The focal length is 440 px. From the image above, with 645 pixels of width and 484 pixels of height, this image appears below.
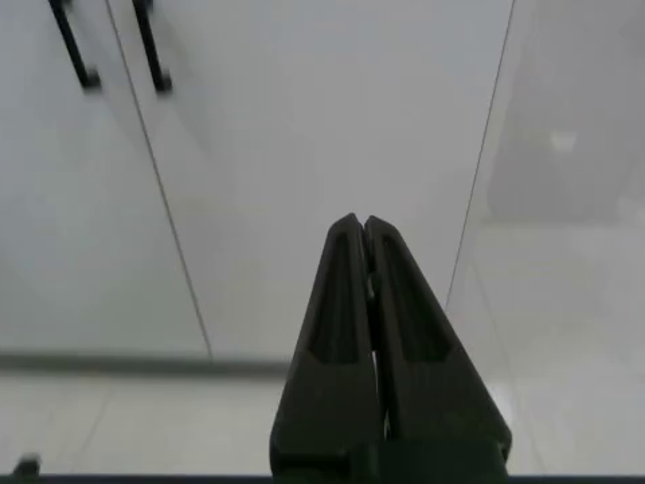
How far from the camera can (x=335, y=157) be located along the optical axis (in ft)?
1.74

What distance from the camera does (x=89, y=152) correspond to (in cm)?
53.4

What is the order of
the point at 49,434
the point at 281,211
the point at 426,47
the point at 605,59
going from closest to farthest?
the point at 426,47 < the point at 281,211 < the point at 49,434 < the point at 605,59

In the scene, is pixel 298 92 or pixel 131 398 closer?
pixel 298 92

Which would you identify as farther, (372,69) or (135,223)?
(135,223)

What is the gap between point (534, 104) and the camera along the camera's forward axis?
103.8cm

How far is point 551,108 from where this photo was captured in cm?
104.5

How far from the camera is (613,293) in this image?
0.96 metres

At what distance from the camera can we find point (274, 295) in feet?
2.29

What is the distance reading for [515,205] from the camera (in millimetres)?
1224

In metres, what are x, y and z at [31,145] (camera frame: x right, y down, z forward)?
(-0.352, -0.116, 0.530)

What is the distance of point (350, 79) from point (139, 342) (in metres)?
0.61

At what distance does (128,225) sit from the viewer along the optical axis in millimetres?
610

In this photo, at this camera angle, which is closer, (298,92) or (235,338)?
(298,92)

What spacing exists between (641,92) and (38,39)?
3.951 feet

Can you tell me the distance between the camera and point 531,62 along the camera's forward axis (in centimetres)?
96.7

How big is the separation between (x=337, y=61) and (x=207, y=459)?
2.047 feet

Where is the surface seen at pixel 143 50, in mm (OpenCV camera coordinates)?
(-187, -199, 454)

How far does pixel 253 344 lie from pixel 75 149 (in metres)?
0.43

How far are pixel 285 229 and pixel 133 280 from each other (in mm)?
266

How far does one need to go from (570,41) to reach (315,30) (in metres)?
0.79

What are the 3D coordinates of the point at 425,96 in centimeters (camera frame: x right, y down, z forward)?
(11.2, -16.0, 47.5)

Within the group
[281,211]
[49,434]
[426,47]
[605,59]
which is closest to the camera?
[426,47]
